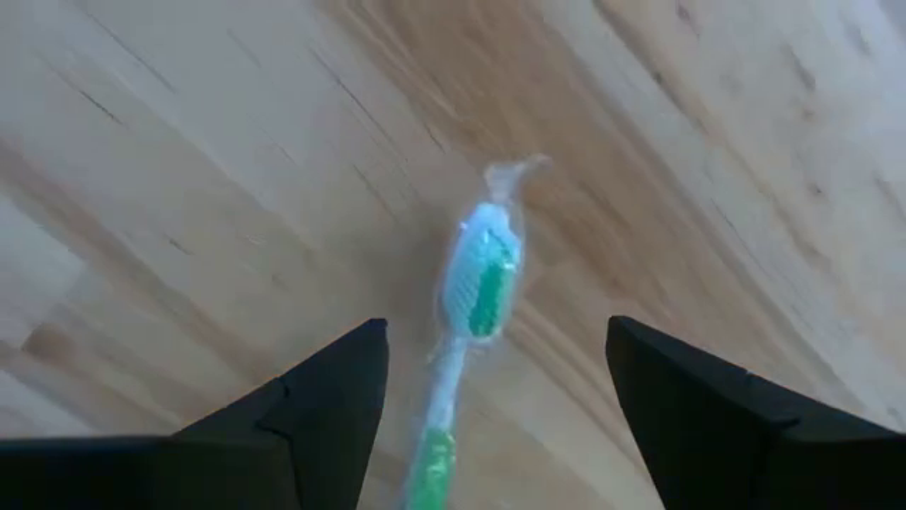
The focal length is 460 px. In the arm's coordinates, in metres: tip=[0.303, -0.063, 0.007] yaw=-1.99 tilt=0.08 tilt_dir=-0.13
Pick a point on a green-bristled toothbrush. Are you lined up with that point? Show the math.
Green-bristled toothbrush: pixel (483, 274)
Spot straight below the gripper: (505, 325)
Error right in the image ≈ -0.006 m
Error up in the image ≈ 0.014 m
Image right, in the arm's axes = (cos(yaw), sin(yaw)) = (cos(-1.99), sin(-1.99)) = (-0.407, -0.913)
Image up, in the arm's axes = (-sin(yaw), cos(yaw)) = (0.913, -0.407)
Move = error right × image right + error up × image up = -0.006 × (-0.407, -0.913) + 0.014 × (0.913, -0.407) = (0.015, 0.000) m
Goal = tip + move = (0.303, -0.063) + (0.015, 0.000) = (0.318, -0.063) m
Distance to move = √(0.015² + 0.000²) = 0.015 m
Lined up (within 0.02 m)? 0.015 < 0.02, so yes
